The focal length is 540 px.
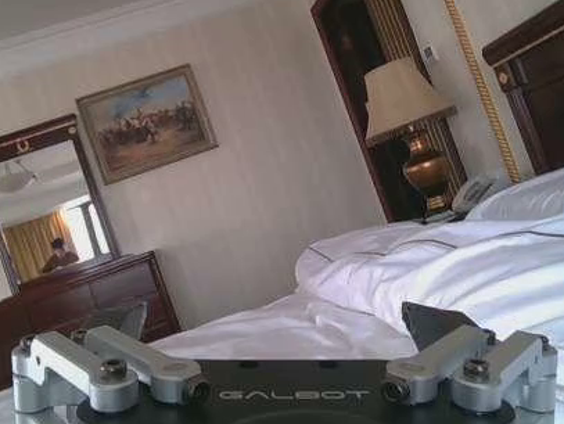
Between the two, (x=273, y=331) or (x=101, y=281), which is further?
(x=101, y=281)

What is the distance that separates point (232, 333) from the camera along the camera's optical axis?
139.8 cm

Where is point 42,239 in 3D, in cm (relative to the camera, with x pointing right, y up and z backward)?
(-150.1, -17.0, -332.0)

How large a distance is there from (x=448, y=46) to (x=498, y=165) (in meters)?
0.563

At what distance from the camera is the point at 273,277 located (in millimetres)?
3621

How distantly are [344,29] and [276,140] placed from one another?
0.857 meters

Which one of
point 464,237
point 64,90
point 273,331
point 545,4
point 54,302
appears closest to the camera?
point 464,237

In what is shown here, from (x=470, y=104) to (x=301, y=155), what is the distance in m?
1.469

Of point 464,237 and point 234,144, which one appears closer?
point 464,237

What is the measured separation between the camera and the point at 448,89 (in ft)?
8.249

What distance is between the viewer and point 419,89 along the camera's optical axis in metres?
2.429

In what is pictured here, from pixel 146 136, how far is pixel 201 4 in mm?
987

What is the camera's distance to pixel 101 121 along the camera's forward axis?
3.451 metres

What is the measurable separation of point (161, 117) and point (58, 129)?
65.4 cm

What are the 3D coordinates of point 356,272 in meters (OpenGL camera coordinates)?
(0.144, -0.116, -1.073)

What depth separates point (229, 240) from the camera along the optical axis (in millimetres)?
3582

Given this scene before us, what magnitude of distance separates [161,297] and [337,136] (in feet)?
5.303

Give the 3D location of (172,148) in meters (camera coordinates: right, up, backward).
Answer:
(-0.723, 0.417, -3.534)

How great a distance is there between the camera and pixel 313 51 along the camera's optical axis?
374.8 cm

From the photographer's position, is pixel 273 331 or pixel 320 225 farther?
pixel 320 225

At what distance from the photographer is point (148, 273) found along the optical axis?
3038 millimetres

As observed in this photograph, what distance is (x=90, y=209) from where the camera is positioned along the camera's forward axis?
338.5 centimetres

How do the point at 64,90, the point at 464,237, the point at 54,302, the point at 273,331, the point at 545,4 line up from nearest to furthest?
1. the point at 464,237
2. the point at 273,331
3. the point at 545,4
4. the point at 54,302
5. the point at 64,90
